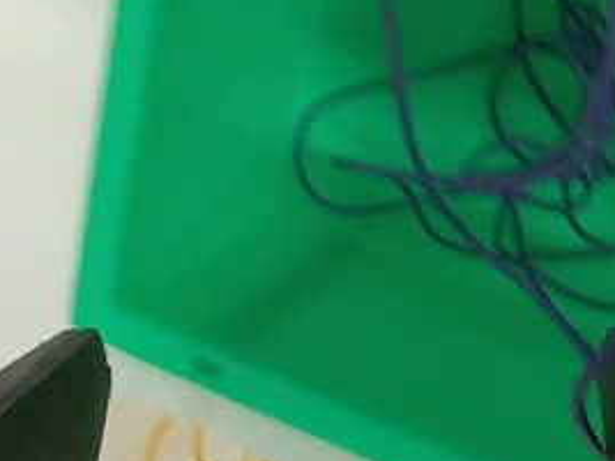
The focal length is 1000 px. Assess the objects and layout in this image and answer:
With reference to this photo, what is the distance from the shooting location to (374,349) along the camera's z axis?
0.709ft

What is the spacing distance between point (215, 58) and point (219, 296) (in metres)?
0.05

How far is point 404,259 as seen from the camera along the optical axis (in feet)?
0.82

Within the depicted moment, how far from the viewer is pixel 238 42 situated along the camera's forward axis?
21.2 cm

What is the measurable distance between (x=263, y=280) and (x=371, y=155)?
44 mm

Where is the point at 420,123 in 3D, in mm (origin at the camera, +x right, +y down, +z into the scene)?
(29, -27, 251)

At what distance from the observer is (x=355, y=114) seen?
0.818ft

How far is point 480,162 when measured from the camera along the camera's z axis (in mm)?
247

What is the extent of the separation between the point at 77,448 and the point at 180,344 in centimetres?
7.8

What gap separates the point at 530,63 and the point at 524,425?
3.42 inches

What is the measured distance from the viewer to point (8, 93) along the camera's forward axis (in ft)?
1.02

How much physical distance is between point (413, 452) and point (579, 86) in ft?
0.32

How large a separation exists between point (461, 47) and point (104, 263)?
0.10m

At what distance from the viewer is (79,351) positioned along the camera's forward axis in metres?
0.14

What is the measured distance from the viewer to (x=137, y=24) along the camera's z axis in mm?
191

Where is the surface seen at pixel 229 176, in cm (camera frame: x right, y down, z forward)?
(-1.7, -1.2, 22.4)

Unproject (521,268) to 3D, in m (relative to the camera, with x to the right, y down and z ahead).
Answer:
(0.054, 0.010, 0.248)

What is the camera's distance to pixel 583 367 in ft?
0.73
